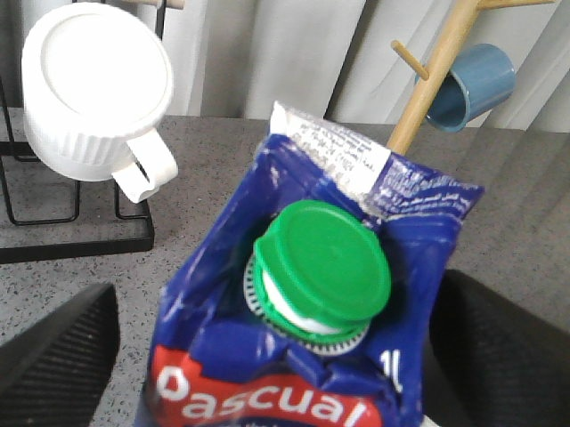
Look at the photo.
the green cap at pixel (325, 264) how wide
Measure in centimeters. Close to 2.8cm.
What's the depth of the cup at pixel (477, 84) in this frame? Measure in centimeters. Somewhere near 40.5cm.
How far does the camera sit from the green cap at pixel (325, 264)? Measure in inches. Roughly 3.7in from the viewpoint.
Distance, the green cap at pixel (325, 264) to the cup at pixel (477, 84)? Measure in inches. They're about 14.7in apart.
